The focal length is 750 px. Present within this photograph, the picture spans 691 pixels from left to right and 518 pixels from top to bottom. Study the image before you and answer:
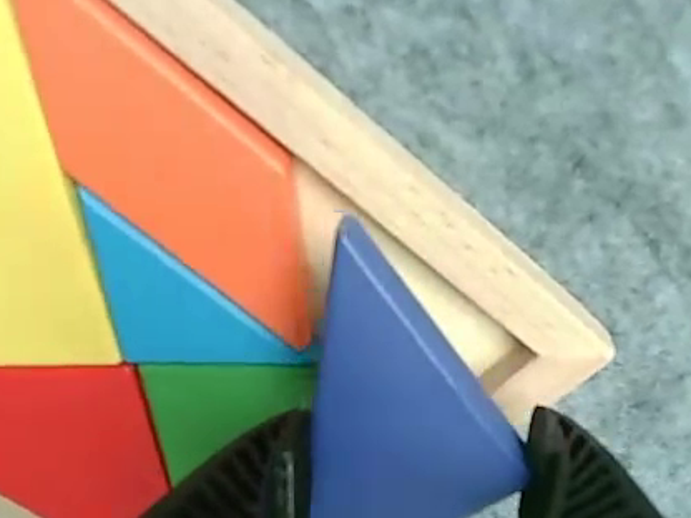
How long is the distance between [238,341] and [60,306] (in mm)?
31

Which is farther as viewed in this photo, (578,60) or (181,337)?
(181,337)

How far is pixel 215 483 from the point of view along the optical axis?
0.103 m

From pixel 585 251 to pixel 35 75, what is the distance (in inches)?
3.55

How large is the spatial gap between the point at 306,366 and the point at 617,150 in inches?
2.53

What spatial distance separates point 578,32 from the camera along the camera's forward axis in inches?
4.32

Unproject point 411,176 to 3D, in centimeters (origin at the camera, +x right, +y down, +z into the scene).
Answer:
(1.0, -1.3, 11.5)

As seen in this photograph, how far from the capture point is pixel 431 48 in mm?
114

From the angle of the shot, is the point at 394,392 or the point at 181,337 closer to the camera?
the point at 394,392

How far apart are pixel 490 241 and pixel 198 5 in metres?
0.055

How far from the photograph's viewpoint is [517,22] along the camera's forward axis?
11.0 cm

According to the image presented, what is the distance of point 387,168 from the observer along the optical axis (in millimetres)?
115

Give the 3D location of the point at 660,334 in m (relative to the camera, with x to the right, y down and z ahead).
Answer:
(0.057, 0.014, 0.132)

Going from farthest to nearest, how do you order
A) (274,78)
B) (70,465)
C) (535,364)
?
(70,465), (535,364), (274,78)

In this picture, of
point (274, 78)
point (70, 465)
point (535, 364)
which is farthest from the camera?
point (70, 465)

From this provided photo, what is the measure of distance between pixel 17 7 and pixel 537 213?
0.273 feet

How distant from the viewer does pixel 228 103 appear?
114 millimetres

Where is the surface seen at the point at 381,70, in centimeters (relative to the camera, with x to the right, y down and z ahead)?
(0.6, -2.9, 11.6)

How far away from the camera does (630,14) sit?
0.108 meters

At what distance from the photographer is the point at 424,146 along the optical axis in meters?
0.121

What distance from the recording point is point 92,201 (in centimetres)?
12.2

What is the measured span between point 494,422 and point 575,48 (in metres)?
0.057

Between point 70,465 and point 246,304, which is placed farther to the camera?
point 70,465
